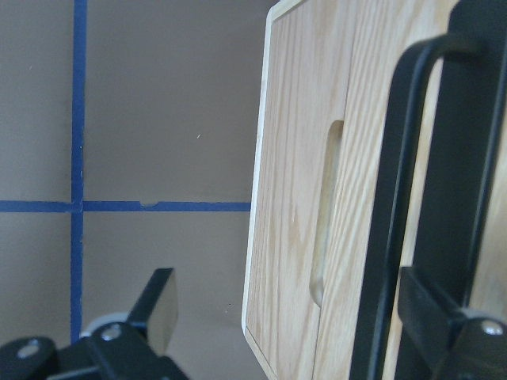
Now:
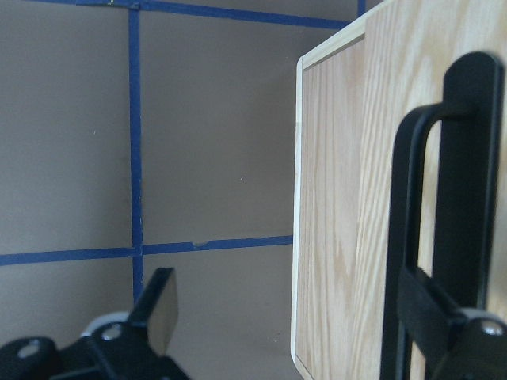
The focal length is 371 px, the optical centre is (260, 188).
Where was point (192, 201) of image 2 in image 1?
[141, 157]
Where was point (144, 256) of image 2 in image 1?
[85, 213]
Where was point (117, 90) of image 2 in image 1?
[59, 22]
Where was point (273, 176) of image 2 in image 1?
[233, 136]
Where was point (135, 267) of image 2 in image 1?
[74, 224]
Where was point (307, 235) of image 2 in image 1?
[265, 201]
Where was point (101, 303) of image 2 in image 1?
[33, 262]
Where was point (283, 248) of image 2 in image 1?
[239, 215]
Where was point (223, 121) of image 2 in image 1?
[180, 71]
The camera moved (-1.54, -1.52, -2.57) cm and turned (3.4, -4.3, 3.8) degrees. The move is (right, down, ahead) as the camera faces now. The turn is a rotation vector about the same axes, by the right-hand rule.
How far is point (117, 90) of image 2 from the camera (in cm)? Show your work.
In image 1: (59, 22)
Lens distortion: small
Corrected for the turn = (59, 22) rotated by (-3.4, 4.3, -3.8) degrees = (89, 65)
Parallax in x = 89 - 117 = -28 px
Pixels from centre = 89 - 260 = -171 px
Depth = (focal length × move right - pixels from centre × move ahead) / parallax = (371 × (-1.54) - (-171) × (-2.57)) / (-28) = (-571.34 - 439.47) / (-28) = -1010.81 / (-28) = 36.1 cm
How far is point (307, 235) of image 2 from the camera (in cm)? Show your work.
In image 1: (265, 201)
Lens distortion: small
Corrected for the turn = (265, 201) rotated by (-3.4, 4.3, -3.8) degrees = (295, 222)
Parallax in y = 222 - 235 = -13 px
Pixels from centre = 222 - 188 = 34 px
Depth = (focal length × move down - pixels from centre × move ahead) / parallax = (371 × (-1.52) - 34 × (-2.57)) / (-13) = (-563.92 - (-87.38)) / (-13) = -476.54 / (-13) = 36.7 cm
